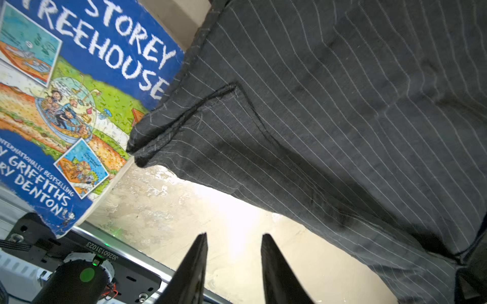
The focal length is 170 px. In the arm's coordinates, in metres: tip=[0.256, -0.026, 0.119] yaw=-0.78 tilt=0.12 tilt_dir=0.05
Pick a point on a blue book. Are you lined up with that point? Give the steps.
Blue book: pixel (66, 92)
Where the gripper would land: (226, 173)
Offset right in the image ≈ -0.126 m
Offset up in the image ≈ 0.069 m
Image right, in the arm's axes = (cos(yaw), sin(yaw)) = (cos(-0.78), sin(-0.78)) = (0.711, -0.703)
Image up, in the arm's axes = (-sin(yaw), cos(yaw)) = (0.703, 0.711)
Move = offset right · image right + offset up · image up = -0.126 · (0.711, -0.703) + 0.069 · (0.703, 0.711) = (-0.041, 0.138) m
Target = tip + move = (0.256, -0.026) + (-0.041, 0.138) = (0.215, 0.112) m
Distance to move = √((-0.041)² + 0.138²) = 0.144 m
Lined up (within 0.02 m)? 0.144 ≥ 0.02, so no
